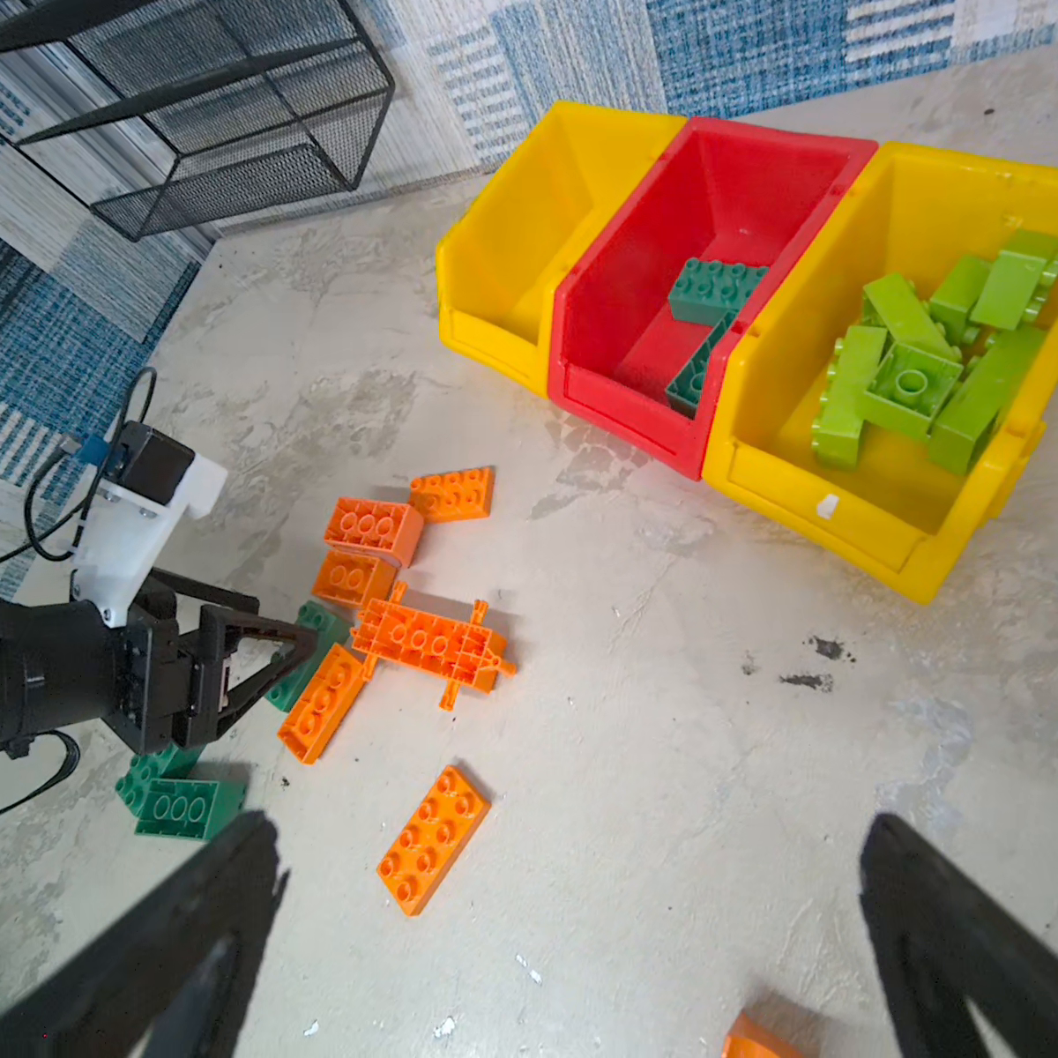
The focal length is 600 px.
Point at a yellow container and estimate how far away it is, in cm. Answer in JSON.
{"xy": [927, 207], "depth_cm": 30.4}
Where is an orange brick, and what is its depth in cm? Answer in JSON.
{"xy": [451, 809], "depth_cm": 31.9}
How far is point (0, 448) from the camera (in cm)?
63.4
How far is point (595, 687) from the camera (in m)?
0.33
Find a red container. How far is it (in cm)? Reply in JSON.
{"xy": [740, 192], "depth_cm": 37.9}
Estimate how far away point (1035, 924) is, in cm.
22.3
